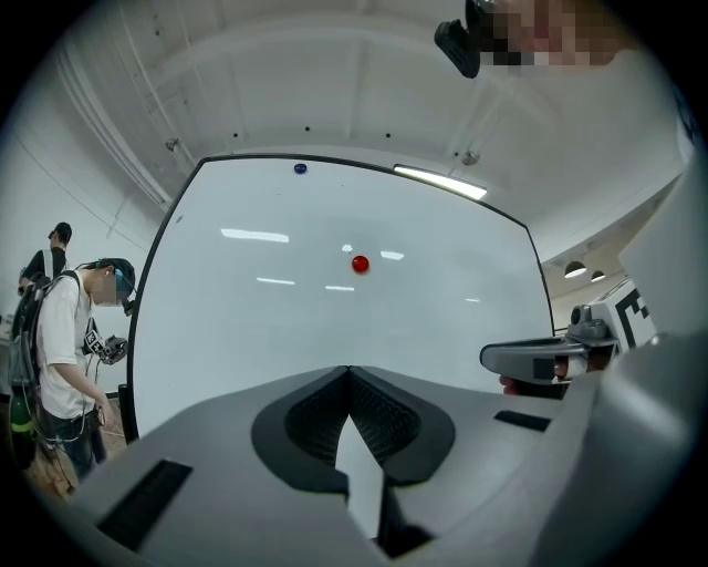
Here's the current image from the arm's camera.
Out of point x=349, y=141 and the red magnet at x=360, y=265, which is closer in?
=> the red magnet at x=360, y=265
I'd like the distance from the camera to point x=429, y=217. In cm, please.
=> I'd estimate 35.8 cm.
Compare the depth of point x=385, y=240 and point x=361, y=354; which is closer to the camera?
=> Point x=361, y=354 sits closer.
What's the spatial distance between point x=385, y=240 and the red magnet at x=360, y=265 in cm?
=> I'd say 7.7 cm.
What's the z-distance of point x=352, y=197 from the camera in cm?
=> About 32.8 cm from the camera.
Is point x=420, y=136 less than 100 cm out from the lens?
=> nope
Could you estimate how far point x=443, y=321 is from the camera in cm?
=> 28.4 cm, roughly.
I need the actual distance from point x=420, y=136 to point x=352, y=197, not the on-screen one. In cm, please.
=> That's roughly 256.3 cm.
